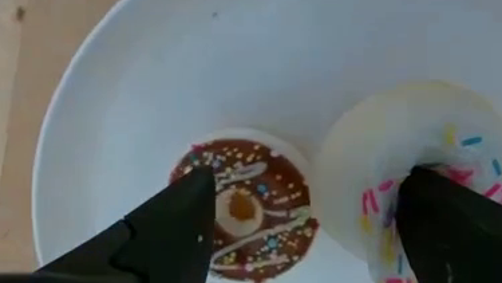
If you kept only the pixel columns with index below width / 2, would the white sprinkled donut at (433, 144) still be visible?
no
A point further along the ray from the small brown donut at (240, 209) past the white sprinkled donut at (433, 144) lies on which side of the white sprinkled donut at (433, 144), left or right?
right
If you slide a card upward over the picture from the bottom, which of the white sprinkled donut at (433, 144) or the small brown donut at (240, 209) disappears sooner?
the small brown donut
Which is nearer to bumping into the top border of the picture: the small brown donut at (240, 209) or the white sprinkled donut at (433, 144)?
the white sprinkled donut
